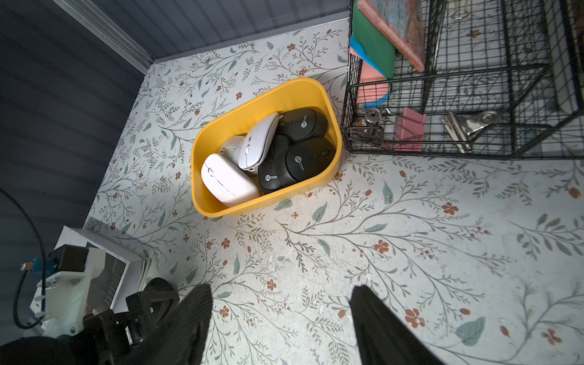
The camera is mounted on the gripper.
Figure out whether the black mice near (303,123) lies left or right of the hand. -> right
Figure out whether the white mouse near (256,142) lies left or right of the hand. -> left
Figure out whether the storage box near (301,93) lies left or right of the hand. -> right
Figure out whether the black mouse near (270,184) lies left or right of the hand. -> left
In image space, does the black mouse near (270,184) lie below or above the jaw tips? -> above
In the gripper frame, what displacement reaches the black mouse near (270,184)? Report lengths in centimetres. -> left 2.1 cm / down 6.1 cm / forward 21.7 cm
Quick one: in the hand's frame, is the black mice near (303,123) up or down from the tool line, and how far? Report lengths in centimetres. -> up 1.5 cm
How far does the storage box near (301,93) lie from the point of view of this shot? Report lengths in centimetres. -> 33.4 cm
